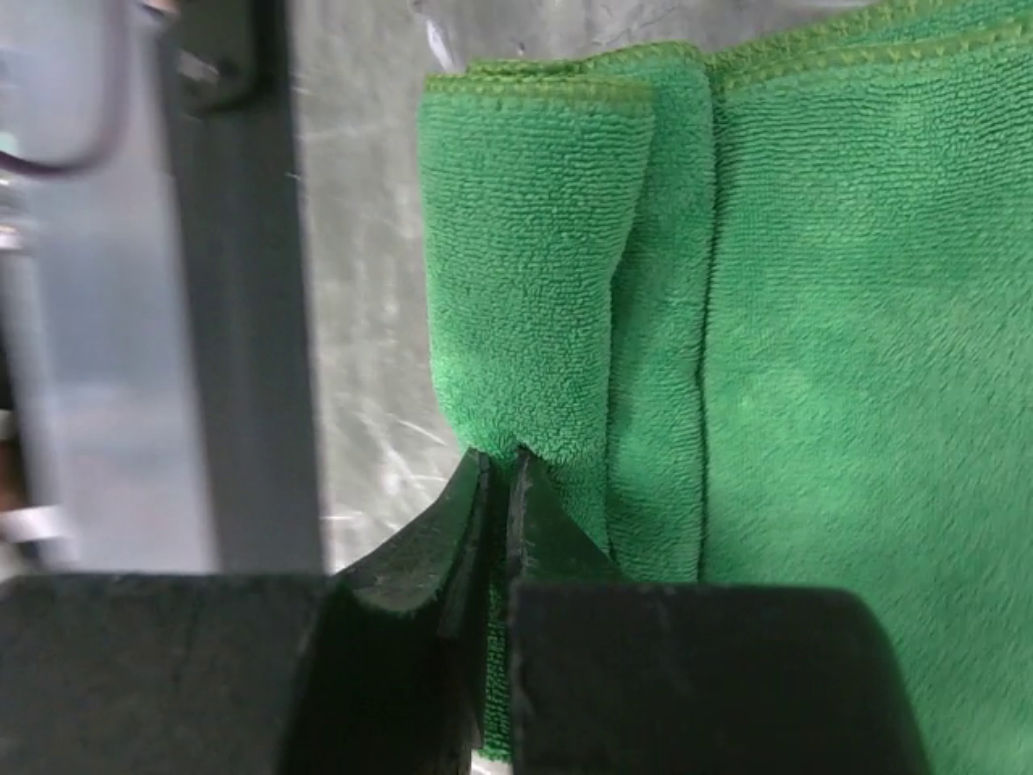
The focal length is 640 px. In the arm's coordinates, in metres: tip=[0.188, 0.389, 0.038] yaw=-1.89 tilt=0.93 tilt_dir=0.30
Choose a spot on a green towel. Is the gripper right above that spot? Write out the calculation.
Green towel: at (840, 323)
Spot straight below the gripper: (568, 441)
Error right in the image ≈ 0.066 m
Error up in the image ≈ 0.033 m
Image right, in the arm's axes = (cos(yaw), sin(yaw)) = (cos(-1.89), sin(-1.89)) = (-0.314, -0.949)
Image up, in the arm's axes = (-sin(yaw), cos(yaw)) = (0.949, -0.314)
Move = error right · image right + error up · image up = 0.066 · (-0.314, -0.949) + 0.033 · (0.949, -0.314) = (0.011, -0.073) m
Target = tip + move = (0.188, 0.389) + (0.011, -0.073) = (0.199, 0.316) m
Length of the move = √(0.011² + (-0.073)²) = 0.074 m
Lined up (within 0.02 m)? 0.074 ≥ 0.02, so no
